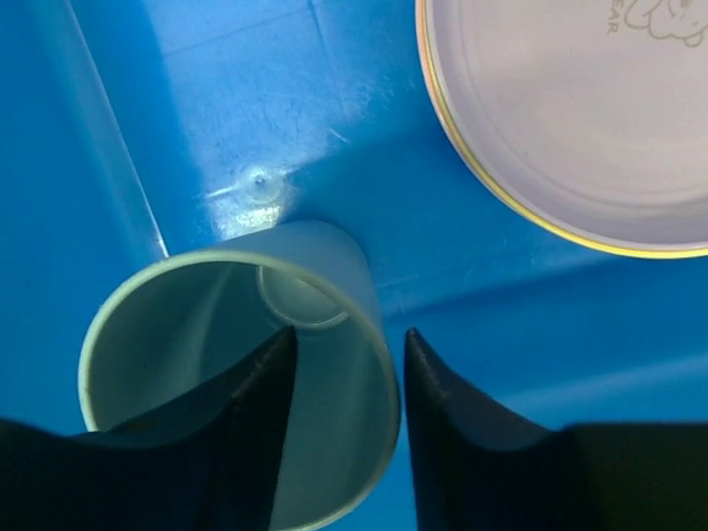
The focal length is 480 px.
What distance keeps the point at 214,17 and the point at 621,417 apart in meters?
0.285

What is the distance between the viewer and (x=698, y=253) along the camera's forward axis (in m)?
0.193

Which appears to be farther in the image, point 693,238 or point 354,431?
point 693,238

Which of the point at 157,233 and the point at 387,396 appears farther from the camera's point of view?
the point at 157,233

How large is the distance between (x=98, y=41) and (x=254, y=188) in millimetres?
97

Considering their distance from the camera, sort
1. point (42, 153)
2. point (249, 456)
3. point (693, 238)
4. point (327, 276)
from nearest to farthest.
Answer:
point (249, 456), point (327, 276), point (693, 238), point (42, 153)

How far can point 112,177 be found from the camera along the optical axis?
237 millimetres

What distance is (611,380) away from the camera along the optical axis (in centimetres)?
24.8

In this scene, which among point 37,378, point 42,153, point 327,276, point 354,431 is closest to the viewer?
point 327,276

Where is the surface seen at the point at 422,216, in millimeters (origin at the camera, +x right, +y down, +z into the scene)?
(34, -24, 237)

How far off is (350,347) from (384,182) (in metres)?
0.081

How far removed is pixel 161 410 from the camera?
0.265 ft

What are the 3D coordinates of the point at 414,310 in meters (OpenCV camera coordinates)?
(0.031, 0.024, 0.250)

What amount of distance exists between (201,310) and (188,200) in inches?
3.09

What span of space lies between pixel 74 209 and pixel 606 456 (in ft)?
0.832

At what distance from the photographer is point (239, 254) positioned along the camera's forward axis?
0.381 ft

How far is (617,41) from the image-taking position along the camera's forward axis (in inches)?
7.58

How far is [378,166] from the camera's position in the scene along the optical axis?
233mm

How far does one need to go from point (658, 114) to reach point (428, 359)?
16.4 cm

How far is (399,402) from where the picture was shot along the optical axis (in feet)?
0.406

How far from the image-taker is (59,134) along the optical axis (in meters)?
0.222

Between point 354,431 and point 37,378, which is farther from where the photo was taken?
point 37,378

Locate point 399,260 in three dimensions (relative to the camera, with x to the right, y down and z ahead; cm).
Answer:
(2.3, -0.2, 24.4)
